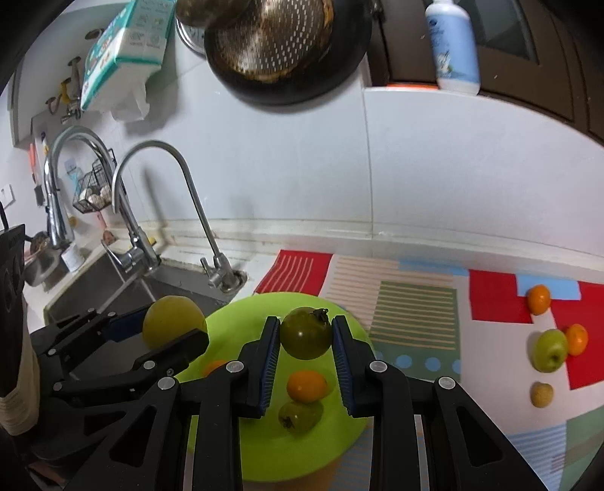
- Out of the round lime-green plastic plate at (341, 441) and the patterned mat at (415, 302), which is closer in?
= round lime-green plastic plate
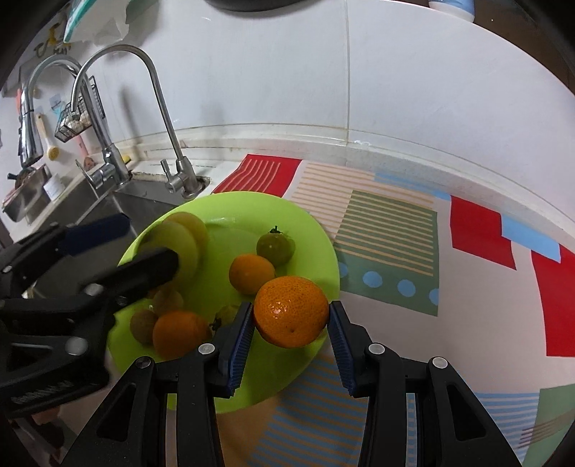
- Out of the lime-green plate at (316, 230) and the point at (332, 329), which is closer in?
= point at (332, 329)
